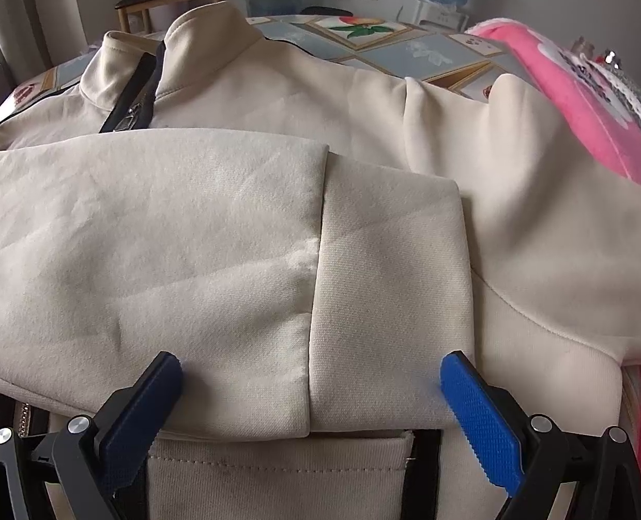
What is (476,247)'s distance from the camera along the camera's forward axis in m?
0.153

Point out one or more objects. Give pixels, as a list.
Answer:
- pink blanket [614, 112]

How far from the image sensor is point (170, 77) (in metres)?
0.186

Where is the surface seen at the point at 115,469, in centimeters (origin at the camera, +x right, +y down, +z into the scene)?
(-5.3, 5.4, 5.6)

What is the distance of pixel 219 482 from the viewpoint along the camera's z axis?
3.71 inches

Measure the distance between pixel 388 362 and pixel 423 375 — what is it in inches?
0.63

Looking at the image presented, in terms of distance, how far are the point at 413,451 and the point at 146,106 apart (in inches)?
10.44

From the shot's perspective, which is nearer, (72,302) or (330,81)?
(72,302)

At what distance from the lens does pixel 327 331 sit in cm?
11.4

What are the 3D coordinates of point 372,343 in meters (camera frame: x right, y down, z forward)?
(0.020, 0.031, 0.116)

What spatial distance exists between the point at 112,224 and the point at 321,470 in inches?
5.57

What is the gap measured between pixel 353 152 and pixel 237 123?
0.077 metres

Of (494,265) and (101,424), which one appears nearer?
(101,424)

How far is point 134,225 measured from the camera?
0.424 feet

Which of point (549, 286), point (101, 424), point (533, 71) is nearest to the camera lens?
point (101, 424)

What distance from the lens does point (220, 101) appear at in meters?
0.196

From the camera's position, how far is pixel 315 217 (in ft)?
0.438

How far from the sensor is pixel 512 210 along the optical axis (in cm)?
15.0
